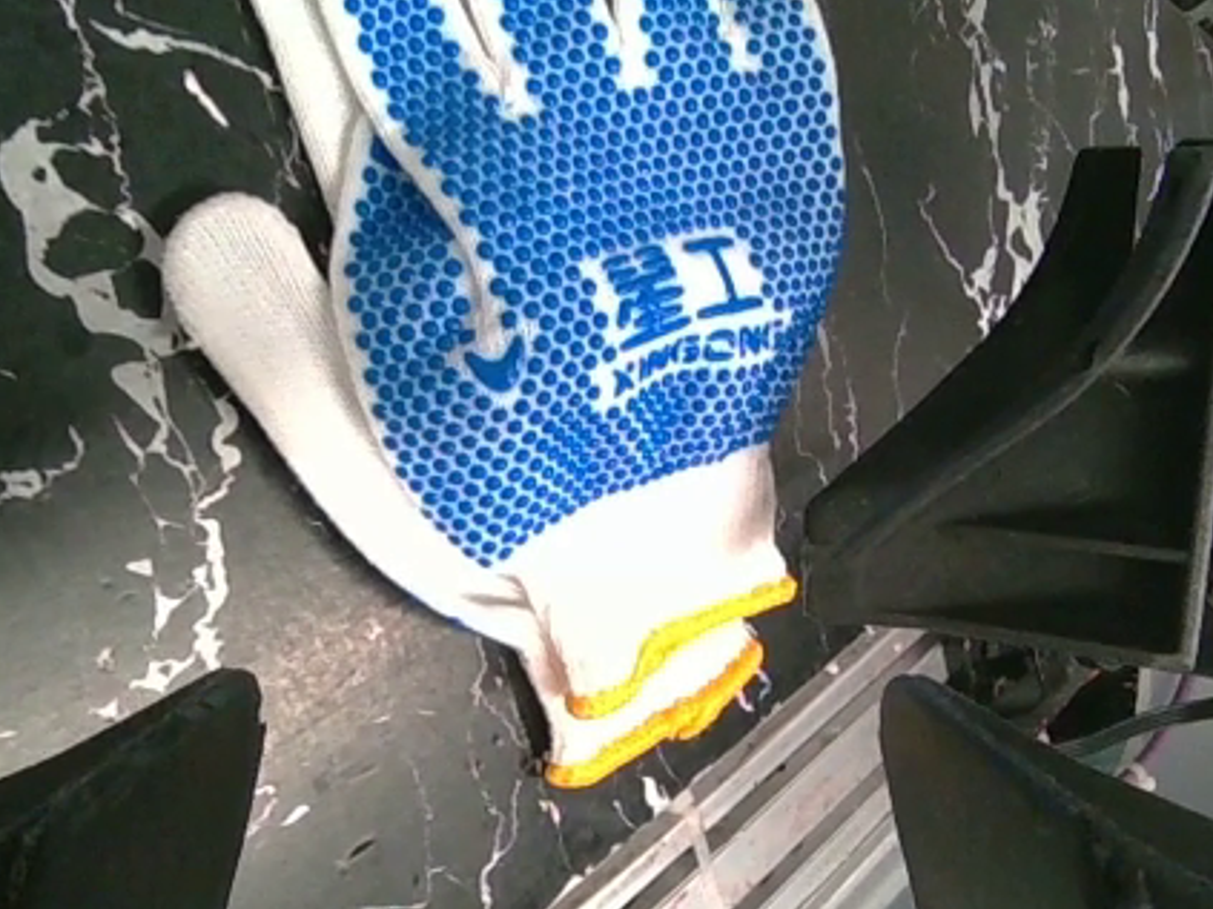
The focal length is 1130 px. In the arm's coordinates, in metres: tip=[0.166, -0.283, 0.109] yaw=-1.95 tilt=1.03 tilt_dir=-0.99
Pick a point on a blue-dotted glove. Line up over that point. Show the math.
Blue-dotted glove: at (592, 210)
Where the gripper would land: (230, 620)
Offset right in the picture ≈ 0.058 m
Offset up in the picture ≈ 0.080 m
Picture right, in the arm's axes = (cos(yaw), sin(yaw)) = (cos(-1.95), sin(-1.95)) = (-0.370, -0.929)
Picture up, in the arm's axes = (-sin(yaw), cos(yaw)) = (0.929, -0.370)
Move = offset right × picture right + offset up × picture up = 0.058 × (-0.370, -0.929) + 0.080 × (0.929, -0.370) = (0.053, -0.083) m
Goal = tip + move = (0.166, -0.283) + (0.053, -0.083) = (0.219, -0.366) m
Length of the move = √(0.053² + (-0.083)²) = 0.098 m
Lined up before moving (within 0.02 m)? 0.098 ≥ 0.02, so no
